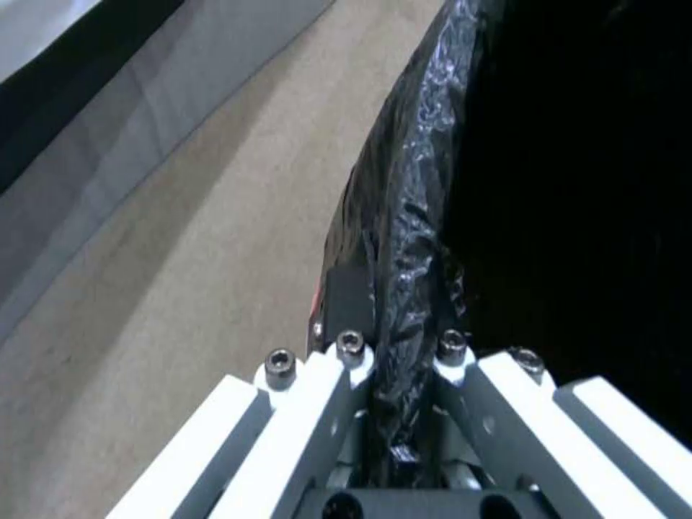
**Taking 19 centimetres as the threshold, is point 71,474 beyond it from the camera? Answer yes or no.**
yes

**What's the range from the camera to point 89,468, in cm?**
about 41.7 centimetres

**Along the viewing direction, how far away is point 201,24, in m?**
about 0.565 metres

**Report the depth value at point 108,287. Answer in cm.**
about 51.4 centimetres

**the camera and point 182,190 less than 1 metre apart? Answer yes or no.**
yes

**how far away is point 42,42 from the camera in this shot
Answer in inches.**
about 12.2 inches

